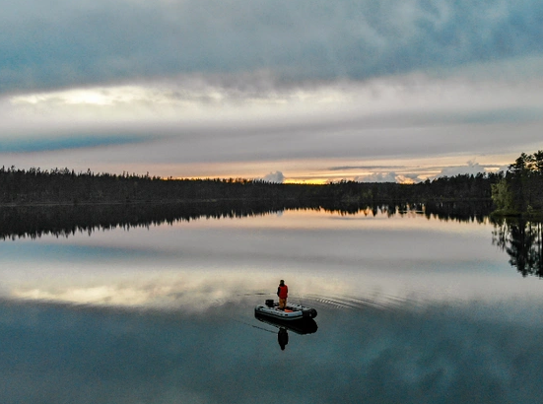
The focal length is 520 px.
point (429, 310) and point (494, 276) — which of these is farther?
point (494, 276)

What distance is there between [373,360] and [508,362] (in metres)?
5.69

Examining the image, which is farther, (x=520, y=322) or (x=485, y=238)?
(x=485, y=238)

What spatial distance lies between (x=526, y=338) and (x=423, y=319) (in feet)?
17.5

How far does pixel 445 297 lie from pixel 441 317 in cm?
590

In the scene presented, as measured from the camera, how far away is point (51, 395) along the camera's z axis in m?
19.4

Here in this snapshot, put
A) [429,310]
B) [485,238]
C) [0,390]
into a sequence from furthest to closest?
1. [485,238]
2. [429,310]
3. [0,390]

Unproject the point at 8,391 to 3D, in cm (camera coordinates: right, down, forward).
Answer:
(-1003, 726, 1994)

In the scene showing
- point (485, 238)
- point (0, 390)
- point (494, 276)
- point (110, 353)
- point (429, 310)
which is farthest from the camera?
point (485, 238)

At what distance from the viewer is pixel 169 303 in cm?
3345

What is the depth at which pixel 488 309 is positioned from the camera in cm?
3015

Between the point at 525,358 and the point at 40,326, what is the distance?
24821mm

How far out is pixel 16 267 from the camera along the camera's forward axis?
51.9 m

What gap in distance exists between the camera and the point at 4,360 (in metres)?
23.6

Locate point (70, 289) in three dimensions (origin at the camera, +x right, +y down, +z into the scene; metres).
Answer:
(-15.33, 6.70, 39.91)

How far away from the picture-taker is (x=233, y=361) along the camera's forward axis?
22277 mm

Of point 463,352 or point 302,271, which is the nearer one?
point 463,352

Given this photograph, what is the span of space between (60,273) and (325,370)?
3402 centimetres

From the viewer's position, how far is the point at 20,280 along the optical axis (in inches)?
1751

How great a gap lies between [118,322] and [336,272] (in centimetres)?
2060

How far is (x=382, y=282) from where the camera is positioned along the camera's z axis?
128 feet

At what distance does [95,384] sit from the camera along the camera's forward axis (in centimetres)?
2031

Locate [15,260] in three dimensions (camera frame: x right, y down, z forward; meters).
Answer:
(-27.81, 6.43, 57.09)
